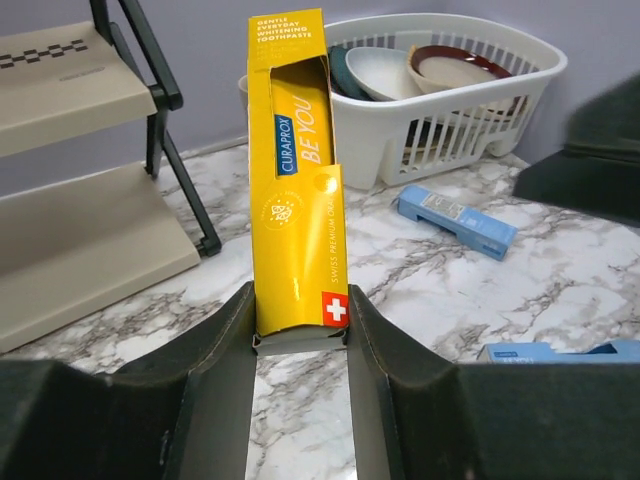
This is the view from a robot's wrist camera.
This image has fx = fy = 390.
Query: Which one's nearer, the yellow Curaprox toothpaste carton near (x=296, y=199) or the point at (x=142, y=256)?
Result: Should be the yellow Curaprox toothpaste carton near (x=296, y=199).
Query: Which is the far one, the point at (x=395, y=199) or the point at (x=600, y=428)?
Result: The point at (x=395, y=199) is more distant.
Query: Please verify whether the lens is less than 20 centimeters from the point at (x=623, y=283). Yes or no?
Result: no
Query: Using depth, how far is the point at (x=623, y=283) from the yellow Curaprox toothpaste carton near (x=296, y=199)? Round it.
Result: Close to 53 centimeters.
Query: For the point at (x=89, y=91) and the point at (x=226, y=200), which is farther from the camera?
Result: The point at (x=226, y=200) is further.
